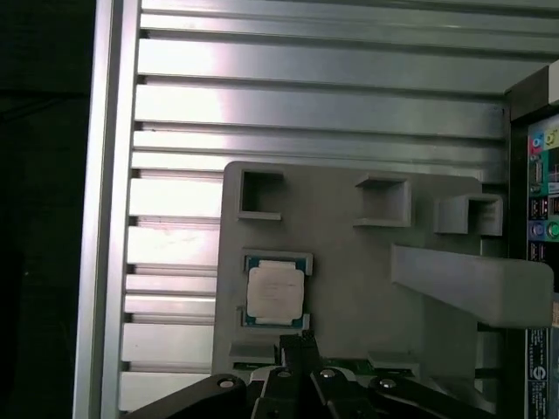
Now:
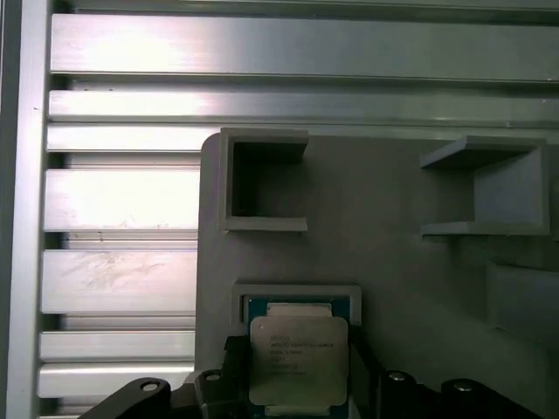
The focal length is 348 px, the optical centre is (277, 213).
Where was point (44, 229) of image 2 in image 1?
[129, 214]
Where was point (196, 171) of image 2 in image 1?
[220, 183]
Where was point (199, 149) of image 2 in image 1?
[222, 170]
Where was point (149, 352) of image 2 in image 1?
[189, 289]
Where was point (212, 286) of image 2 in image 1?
[227, 251]
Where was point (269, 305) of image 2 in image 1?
[260, 261]
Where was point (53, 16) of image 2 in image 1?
[137, 86]
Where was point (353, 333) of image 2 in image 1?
[307, 279]
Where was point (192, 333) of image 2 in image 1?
[215, 277]
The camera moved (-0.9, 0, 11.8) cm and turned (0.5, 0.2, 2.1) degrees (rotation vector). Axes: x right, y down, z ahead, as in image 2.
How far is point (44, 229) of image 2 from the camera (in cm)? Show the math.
Match in image 1: (129, 214)
Lens distortion: small
Without the rotation = (129, 214) rotated by (-0.5, -0.2, -2.1) degrees = (128, 222)
Shift in x = 128 − 44 = 84 px
Pixels from centre = 128 − 277 = -149 px
Depth = (focal length × move right − pixels from centre × move ahead) / shift = (348 × (-0.9) − (-149) × 11.8) / 84 = (-313.2 − (-1758.2)) / 84 = 1445 / 84 = 17.2 cm
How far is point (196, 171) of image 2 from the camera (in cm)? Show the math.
Match in image 1: (220, 183)
Lens distortion: small
Without the rotation = (220, 183) rotated by (-0.5, -0.2, -2.1) degrees = (218, 188)
Shift in x = 218 − 196 = 22 px
Pixels from centre = 218 − 277 = -59 px
Depth = (focal length × move right − pixels from centre × move ahead) / shift = (348 × (-0.9) − (-59) × 11.8) / 22 = (-313.2 − (-696.2)) / 22 = 383 / 22 = 17.4 cm
